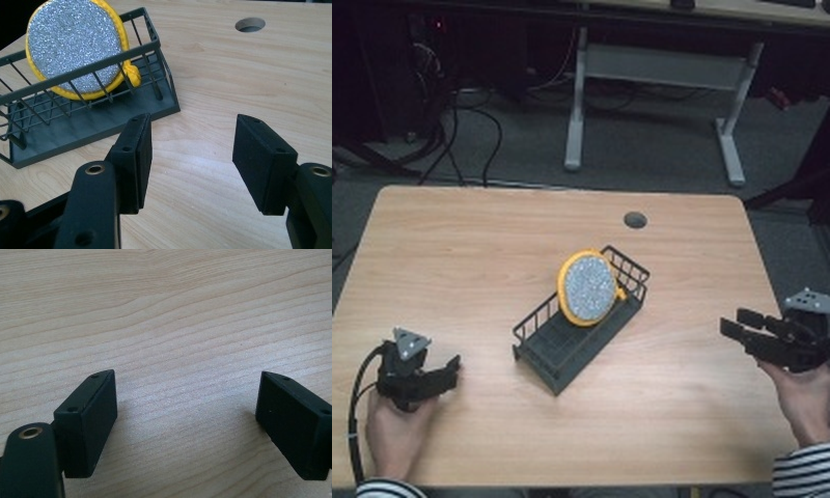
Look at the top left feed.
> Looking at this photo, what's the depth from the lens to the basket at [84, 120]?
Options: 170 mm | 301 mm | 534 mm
301 mm
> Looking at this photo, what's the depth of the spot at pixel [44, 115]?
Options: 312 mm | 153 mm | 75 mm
312 mm
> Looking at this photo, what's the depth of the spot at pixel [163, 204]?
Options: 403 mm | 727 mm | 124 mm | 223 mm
223 mm
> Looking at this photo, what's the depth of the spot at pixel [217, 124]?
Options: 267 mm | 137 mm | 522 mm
267 mm
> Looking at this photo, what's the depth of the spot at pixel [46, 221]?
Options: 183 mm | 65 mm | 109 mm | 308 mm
65 mm
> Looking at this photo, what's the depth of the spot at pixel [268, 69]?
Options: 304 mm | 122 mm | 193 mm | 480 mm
304 mm
